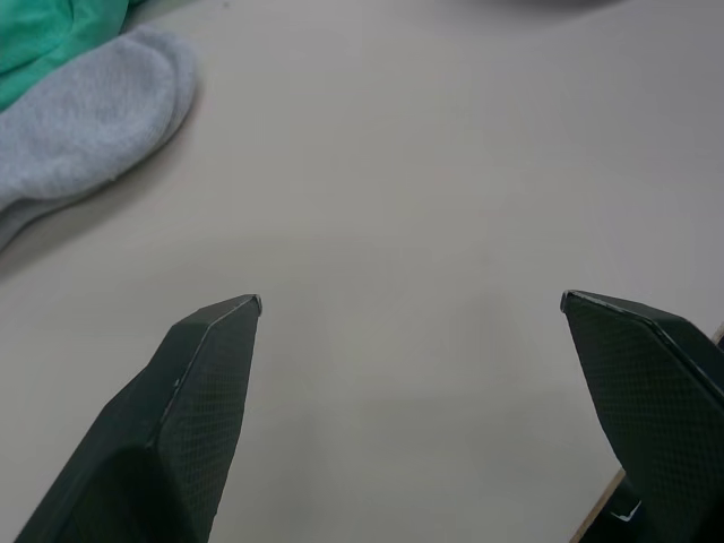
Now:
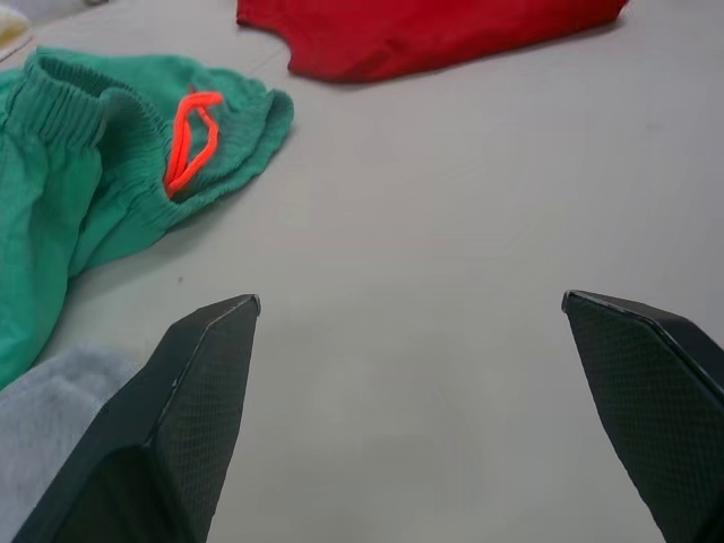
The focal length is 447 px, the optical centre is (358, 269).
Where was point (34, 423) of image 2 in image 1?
[133, 96]
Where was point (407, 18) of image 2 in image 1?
out of view
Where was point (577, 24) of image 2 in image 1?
out of view
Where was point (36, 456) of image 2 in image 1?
[136, 115]
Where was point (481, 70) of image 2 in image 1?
out of view
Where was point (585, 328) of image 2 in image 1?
on the gripper
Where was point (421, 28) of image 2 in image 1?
out of view
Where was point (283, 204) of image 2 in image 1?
out of view
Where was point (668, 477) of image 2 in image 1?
on the gripper
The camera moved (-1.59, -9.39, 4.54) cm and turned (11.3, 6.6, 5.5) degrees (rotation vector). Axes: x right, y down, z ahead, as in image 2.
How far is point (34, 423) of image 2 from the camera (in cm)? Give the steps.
In image 1: (133, 96)
Lens distortion: small
Corrected for the turn = (133, 96) rotated by (-11.3, -6.6, -5.5) degrees = (66, 208)
Disparity in y = 208 − 423 = -215 px
Pixels from centre = 208 − 269 = -61 px
Depth = (focal length × move down − pixels from centre × move ahead) / disparity = (447 × (-9.39) − (-61) × 4.54) / (-215) = (-4197.33 − (-276.94)) / (-215) = -3920.39 / (-215) = 18.2 cm
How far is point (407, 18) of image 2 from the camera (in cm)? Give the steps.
In image 1: out of view, so can't triangulate
Depth by eye ≈ 34.7 cm
